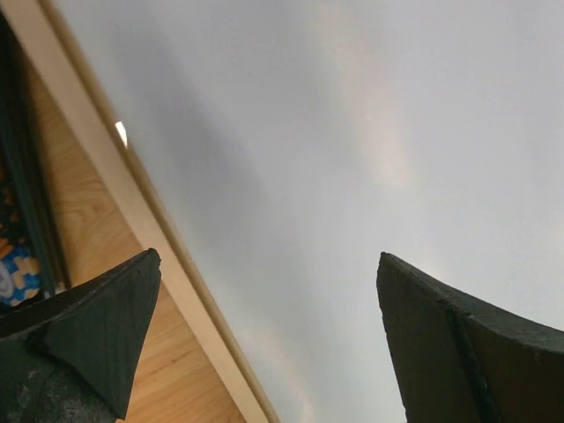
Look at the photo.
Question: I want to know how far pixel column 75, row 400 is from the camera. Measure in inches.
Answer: 3.3 in.

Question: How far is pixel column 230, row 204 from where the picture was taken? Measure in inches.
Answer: 9.7 in.

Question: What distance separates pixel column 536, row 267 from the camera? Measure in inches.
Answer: 12.3 in.

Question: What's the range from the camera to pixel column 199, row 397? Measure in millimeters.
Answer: 298 mm.

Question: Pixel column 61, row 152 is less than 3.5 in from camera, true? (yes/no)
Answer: No.

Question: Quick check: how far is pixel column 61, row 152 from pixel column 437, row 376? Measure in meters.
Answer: 0.219 m.

